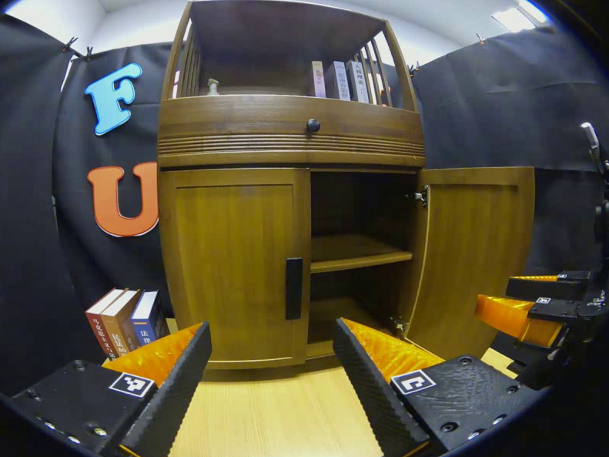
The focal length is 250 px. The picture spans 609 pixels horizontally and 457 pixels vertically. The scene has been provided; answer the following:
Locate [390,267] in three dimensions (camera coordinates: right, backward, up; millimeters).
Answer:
(235, -634, -119)

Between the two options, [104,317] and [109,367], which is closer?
[109,367]

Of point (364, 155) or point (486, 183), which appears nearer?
point (486, 183)

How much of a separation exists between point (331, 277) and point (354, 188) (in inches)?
14.11

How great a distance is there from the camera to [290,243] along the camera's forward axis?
0.44 m

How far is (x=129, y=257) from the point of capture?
722mm

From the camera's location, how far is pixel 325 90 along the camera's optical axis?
64.1cm

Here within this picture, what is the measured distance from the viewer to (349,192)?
80.9 centimetres

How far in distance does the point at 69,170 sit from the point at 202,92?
1.970 ft

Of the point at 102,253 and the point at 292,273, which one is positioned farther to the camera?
the point at 102,253

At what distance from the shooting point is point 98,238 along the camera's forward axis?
2.180 feet

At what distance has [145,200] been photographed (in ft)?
2.34

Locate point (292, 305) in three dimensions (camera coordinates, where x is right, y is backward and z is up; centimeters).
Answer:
(-2.1, -46.3, -17.2)

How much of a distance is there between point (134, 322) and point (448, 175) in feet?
2.26

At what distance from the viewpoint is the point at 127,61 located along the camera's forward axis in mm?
562

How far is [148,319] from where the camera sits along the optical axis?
0.38 metres

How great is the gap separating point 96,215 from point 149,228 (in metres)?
0.23

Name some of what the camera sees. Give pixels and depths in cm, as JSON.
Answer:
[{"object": "black vertical handle", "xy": [293, 287], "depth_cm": 45.3}, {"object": "round knob", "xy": [312, 124], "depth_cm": 39.0}, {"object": "wooden shoe cabinet", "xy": [291, 145], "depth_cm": 40.2}]
